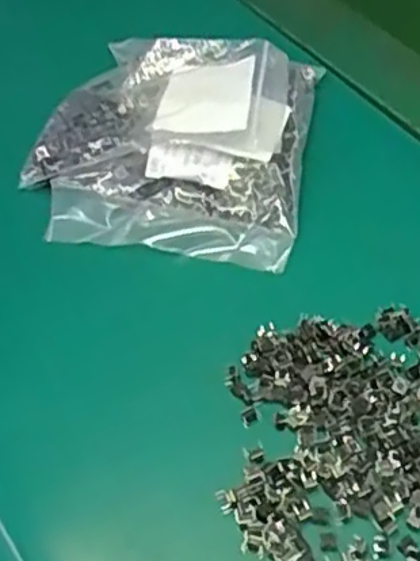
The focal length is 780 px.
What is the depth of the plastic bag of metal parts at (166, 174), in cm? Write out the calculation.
Edges: (21, 168), (302, 168)
Actual size ≈ 15.7 cm
Apparent size = 302 - 21 = 281 px
Distance from the camera = focal length * actual size / apparent size = 780 * 15.7 / 281 = 43.6 cm
